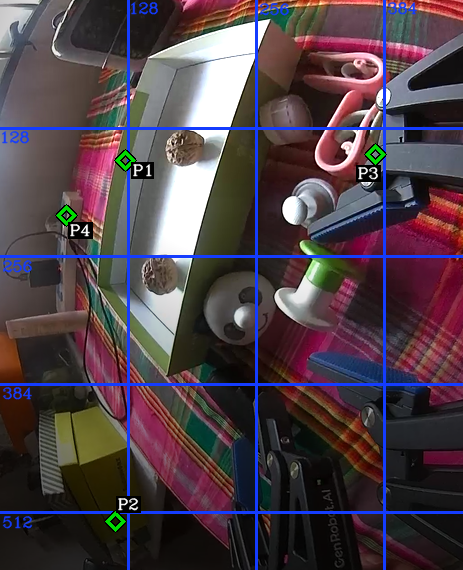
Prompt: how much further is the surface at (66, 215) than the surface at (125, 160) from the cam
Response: 0.175m

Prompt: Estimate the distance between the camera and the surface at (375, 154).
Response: 0.069m

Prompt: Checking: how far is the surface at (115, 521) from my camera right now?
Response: 0.360m

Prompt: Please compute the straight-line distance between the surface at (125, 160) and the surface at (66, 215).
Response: 0.253m

